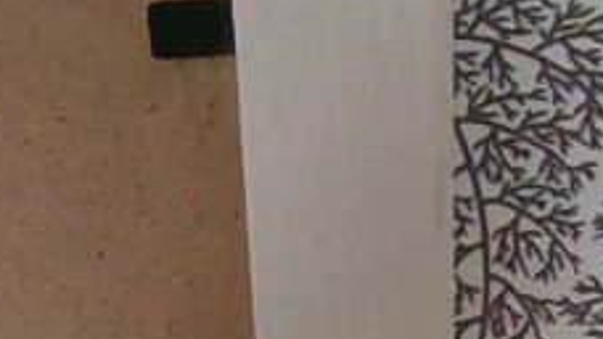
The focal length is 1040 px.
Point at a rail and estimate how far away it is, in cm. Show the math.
Position in the image: (329, 210)
Edges: (254, 315), (447, 313)
Size in the image = √((447 − 254)² + (315 − 313)²) = 193 px
True size ≈ 1.6 cm
Distance = focal length × true size / size in the image = 1040 × 1.6 / 193 = 8.6 cm
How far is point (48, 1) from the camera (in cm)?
8.5
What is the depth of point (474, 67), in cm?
8.8
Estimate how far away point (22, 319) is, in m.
0.094
